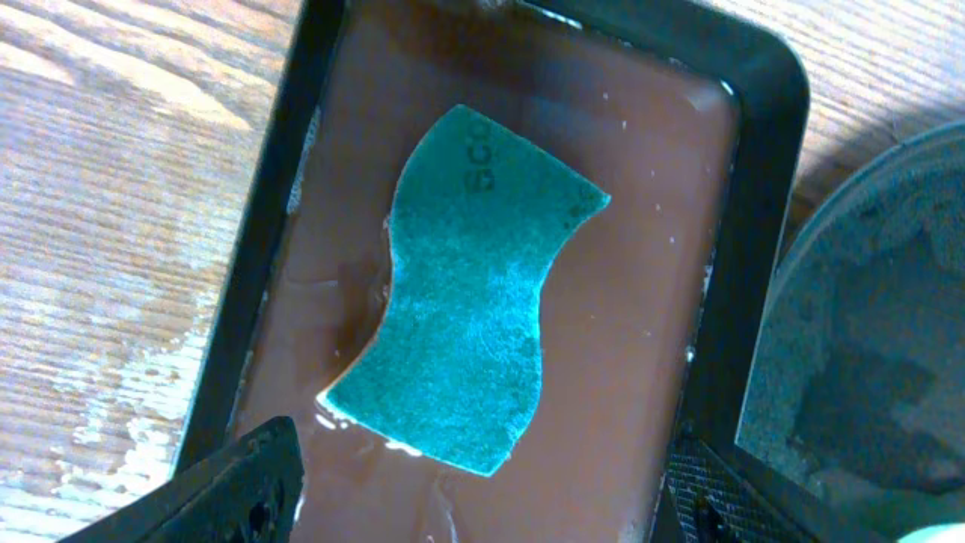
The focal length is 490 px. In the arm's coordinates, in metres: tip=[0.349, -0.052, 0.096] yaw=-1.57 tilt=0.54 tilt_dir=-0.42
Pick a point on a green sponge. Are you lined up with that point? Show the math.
Green sponge: at (438, 386)
Where the gripper would land: (431, 376)
Error right in the image ≈ 0.003 m
Error up in the image ≈ -0.003 m
Image right, in the arm's axes = (cos(yaw), sin(yaw)) = (cos(-1.57), sin(-1.57)) = (0.001, -1.000)
Image up, in the arm's axes = (-sin(yaw), cos(yaw)) = (1.000, 0.001)
Move = error right × image right + error up × image up = 0.003 × (0.001, -1.000) + (-0.003) × (1.000, 0.001) = (-0.003, -0.003) m
Target = tip + move = (0.349, -0.052) + (-0.003, -0.003) = (0.346, -0.055) m
Distance to move = √((-0.003)² + (-0.003)²) = 0.004 m
Lined up (within 0.02 m)? 0.004 < 0.02, so yes
